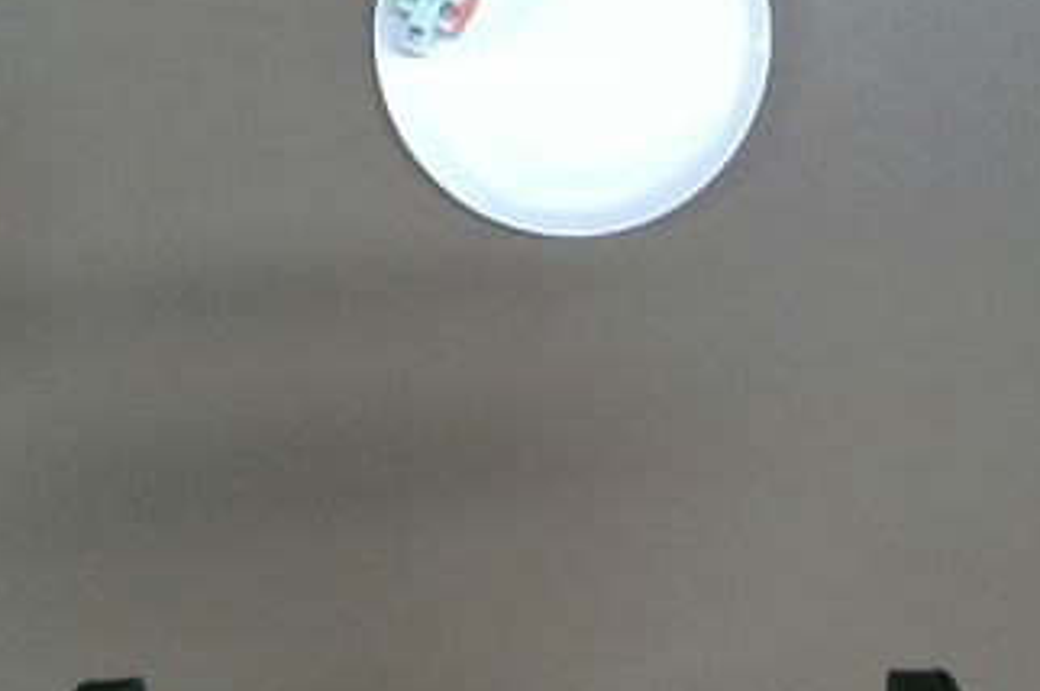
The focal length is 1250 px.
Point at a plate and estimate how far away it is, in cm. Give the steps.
Position in the image: (599, 92)
Endpoints: (376, 35), (770, 35)
Apparent size = 770 - 376 = 394 px
Real size ≈ 18.4 cm
Distance = focal length · real size / apparent size = 1250 · 18.4 / 394 = 58.4 cm
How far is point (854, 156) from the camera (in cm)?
60.3
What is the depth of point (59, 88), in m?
0.602
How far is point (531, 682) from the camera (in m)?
0.639
